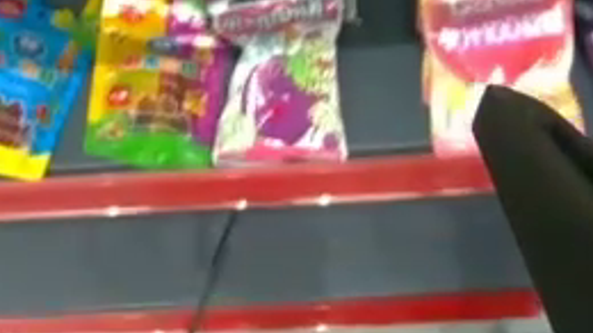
Work out how far the spot at (283,92) is from the camera's viewpoint. I need it in metres. -> 0.618 meters
The spot at (87,233) or the spot at (379,110): which one is farther away from the camera? -> The spot at (87,233)
how far away is the spot at (242,288) from the camera in this shot
I need it in metres. -> 0.983 meters
Based on this photo, what's the distance between the spot at (409,331) and the spot at (172,19)? I need it in metres. -> 0.602 meters
The spot at (172,19) is how far from the camera? I need it in metres. -> 0.646 meters
What depth would a depth sensor at the camera report for the spot at (265,147)? I need it in metres. -> 0.613 meters
